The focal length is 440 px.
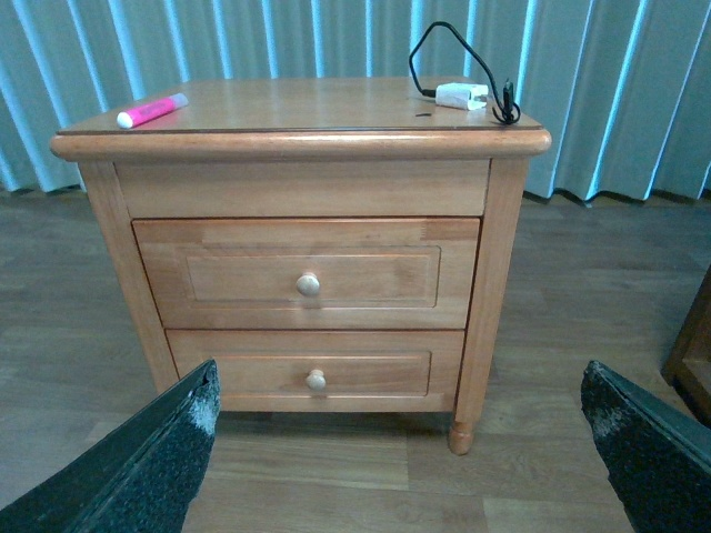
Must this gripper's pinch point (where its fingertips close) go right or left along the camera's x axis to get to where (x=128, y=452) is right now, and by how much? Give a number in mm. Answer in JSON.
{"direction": "left", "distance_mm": 44}

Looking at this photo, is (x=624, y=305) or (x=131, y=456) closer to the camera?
(x=131, y=456)

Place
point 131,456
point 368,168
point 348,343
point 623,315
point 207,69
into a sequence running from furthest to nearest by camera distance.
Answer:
point 207,69 > point 623,315 > point 348,343 > point 368,168 > point 131,456

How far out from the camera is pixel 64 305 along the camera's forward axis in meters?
1.04

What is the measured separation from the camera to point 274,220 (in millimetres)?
472

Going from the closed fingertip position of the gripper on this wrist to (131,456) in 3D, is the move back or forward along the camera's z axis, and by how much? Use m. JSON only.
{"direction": "back", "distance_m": 0.032}

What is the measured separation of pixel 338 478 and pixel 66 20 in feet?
4.93

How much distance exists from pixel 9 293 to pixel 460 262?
3.776ft

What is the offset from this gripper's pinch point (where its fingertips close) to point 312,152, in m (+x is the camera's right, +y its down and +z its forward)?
(-0.050, -0.136, 0.323)

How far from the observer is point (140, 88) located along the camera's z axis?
4.660 feet

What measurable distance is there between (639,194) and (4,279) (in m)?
1.94

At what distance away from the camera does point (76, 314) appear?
39.82 inches

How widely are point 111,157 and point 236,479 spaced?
47.4 cm

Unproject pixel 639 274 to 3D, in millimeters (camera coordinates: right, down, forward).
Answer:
(722, 8, 1118)

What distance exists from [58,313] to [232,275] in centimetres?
75.2

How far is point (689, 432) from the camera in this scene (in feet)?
0.24

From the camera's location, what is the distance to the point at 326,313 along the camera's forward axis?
0.53m

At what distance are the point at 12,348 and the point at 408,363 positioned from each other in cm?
85.5

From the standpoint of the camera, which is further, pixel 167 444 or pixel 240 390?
pixel 240 390

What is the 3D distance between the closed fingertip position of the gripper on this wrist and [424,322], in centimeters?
44.4

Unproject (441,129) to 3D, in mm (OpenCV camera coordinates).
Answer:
(81, -135, 417)

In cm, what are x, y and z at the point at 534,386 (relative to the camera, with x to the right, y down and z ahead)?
(32.2, 20.8, 79.5)

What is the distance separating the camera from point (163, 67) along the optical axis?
1.38 m

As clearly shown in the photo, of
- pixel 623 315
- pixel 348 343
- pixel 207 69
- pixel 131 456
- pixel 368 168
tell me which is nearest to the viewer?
pixel 131 456

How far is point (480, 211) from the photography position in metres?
0.46

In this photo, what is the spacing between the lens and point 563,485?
24.86 inches

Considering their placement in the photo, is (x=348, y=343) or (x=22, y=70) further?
(x=22, y=70)
